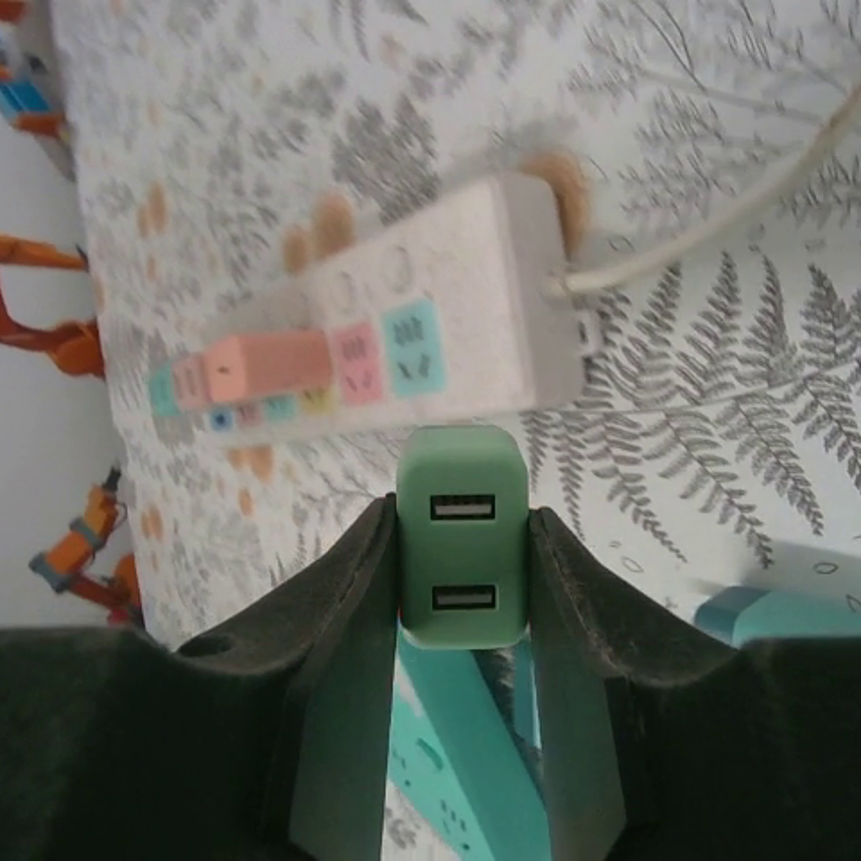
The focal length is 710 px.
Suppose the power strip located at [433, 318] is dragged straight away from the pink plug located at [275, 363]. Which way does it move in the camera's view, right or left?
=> right
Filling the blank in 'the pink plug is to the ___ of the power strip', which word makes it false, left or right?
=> right
